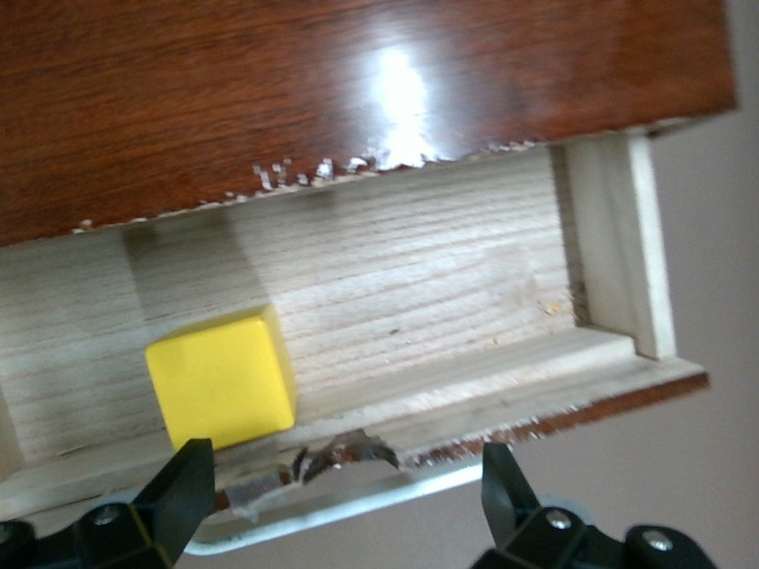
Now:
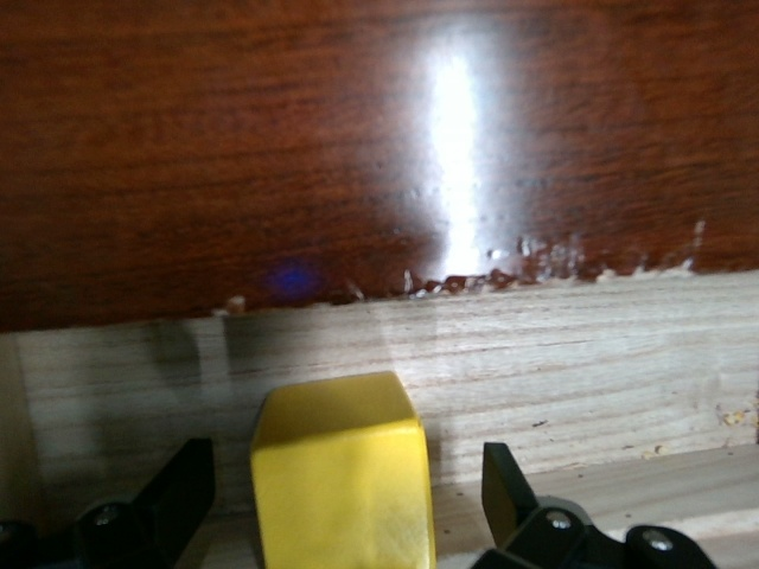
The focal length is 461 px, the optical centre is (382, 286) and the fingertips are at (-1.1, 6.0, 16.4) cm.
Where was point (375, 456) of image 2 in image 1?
[233, 344]
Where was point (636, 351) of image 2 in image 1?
[462, 265]
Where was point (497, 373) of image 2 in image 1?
[353, 296]
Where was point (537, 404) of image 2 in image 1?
[390, 316]
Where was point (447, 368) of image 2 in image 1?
[313, 295]
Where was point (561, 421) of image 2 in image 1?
[412, 327]
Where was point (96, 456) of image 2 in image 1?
[52, 396]
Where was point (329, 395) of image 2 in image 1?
[214, 319]
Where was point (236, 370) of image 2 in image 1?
[150, 317]
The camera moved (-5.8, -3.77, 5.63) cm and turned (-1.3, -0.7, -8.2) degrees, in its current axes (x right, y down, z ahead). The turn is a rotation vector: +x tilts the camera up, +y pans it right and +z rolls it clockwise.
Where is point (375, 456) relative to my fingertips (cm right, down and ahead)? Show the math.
In image 1: (233, 344)
Lens distortion: small
Corrected for the turn = (233, 344) rotated by (1.3, 0.7, 8.2) degrees = (234, 312)
Parallax in y = 312 − 456 = -144 px
Pixels from centre = 312 − 286 = 26 px
Depth = (focal length × move down − pixels from centre × move ahead) ÷ parallax = (461 × (-3.77) − 26 × 5.63) ÷ (-144) = (-1737.97 − 146.38) ÷ (-144) = -1884.35 ÷ (-144) = 13.1 cm
Right of the camera = (x − centre x) × depth ÷ focal length = (375 − 382) × 13.1 ÷ 461 = -0.2 cm
Down from the camera = (y − centre y) × depth ÷ focal length = (456 − 286) × 13.1 ÷ 461 = 4.8 cm
Offset = (right, down, depth) − fingertips = (-0.2, 4.8, 13.1) − (-1.1, 6.0, 16.4) = (0.9, -1.2, -3.3) cm
Between the fingers? maybe
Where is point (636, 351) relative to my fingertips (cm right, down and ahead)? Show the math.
In image 1: (462, 265)
Lens distortion: small
Corrected for the turn = (462, 265) rotated by (1.3, 0.7, 8.2) degrees = (471, 267)
Parallax in x = 471 − 636 = -165 px
Pixels from centre = 471 − 382 = 89 px
Depth = (focal length × move right − pixels from centre × move ahead) ÷ parallax = (461 × (-5.8) − 89 × 5.63) ÷ (-165) = (-2673.8 − 501.07) ÷ (-165) = -3174.87 ÷ (-165) = 19.2 cm
Right of the camera = (x − centre x) × depth ÷ focal length = (636 − 382) × 19.2 ÷ 461 = 10.6 cm
Down from the camera = (y − centre y) × depth ÷ focal length = (351 − 286) × 19.2 ÷ 461 = 2.7 cm
Offset = (right, down, depth) − fingertips = (10.6, 2.7, 19.2) − (-1.1, 6.0, 16.4) = (11.7, -3.3, 2.8) cm
Between the fingers? no
